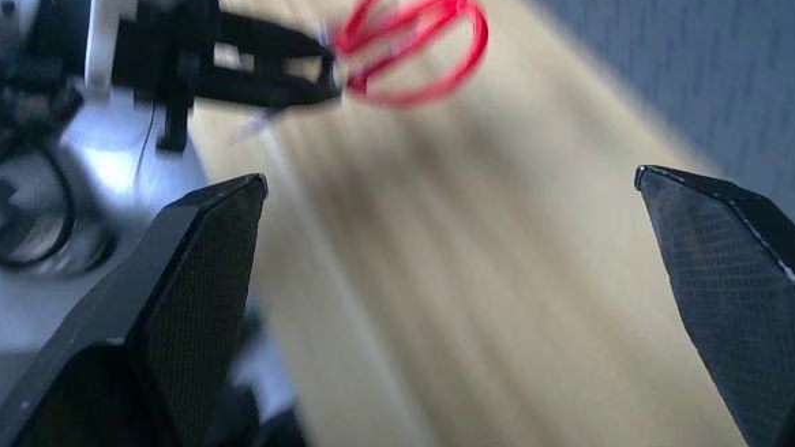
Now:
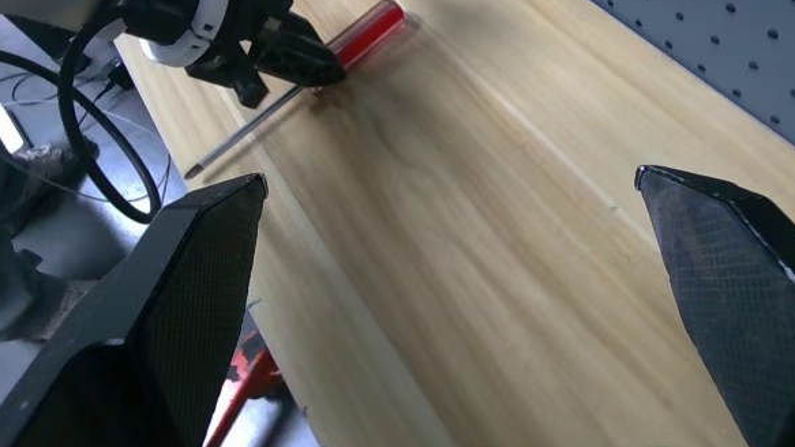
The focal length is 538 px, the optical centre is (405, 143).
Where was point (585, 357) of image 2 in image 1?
[469, 239]
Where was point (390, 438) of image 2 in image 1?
[308, 283]
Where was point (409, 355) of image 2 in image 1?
[333, 226]
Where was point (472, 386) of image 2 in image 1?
[378, 252]
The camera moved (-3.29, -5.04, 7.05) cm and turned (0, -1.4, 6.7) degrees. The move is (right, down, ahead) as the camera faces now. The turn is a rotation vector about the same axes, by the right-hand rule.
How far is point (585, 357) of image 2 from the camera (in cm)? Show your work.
In image 1: (469, 239)
Lens distortion: small
With the camera's turn undone = (469, 239) rotated by (0, 1.4, -6.7) degrees = (493, 230)
Shift in y = 230 - 357 = -127 px
Pixels from centre = 230 - 143 = 87 px
Depth = (focal length * move down - pixels from centre * move ahead) / shift = (538 * (-5.04) - 87 * 7.05) / (-127) = (-2711.52 - 613.35) / (-127) = -3324.87 / (-127) = 26.2 cm
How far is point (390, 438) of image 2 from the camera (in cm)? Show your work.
In image 1: (308, 283)
Lens distortion: small
With the camera's turn undone = (308, 283) rotated by (0, 1.4, -6.7) degrees = (338, 292)
Shift in y = 292 - 438 = -146 px
Pixels from centre = 292 - 143 = 149 px
Depth = (focal length * move down - pixels from centre * move ahead) / shift = (538 * (-5.04) - 149 * 7.05) / (-146) = (-2711.52 - 1050.45) / (-146) = -3761.97 / (-146) = 25.8 cm
